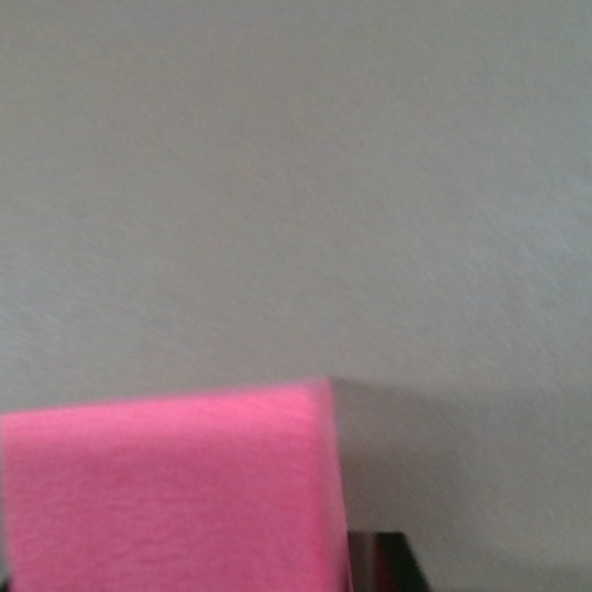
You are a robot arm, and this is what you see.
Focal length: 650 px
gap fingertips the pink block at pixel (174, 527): 1.8 in
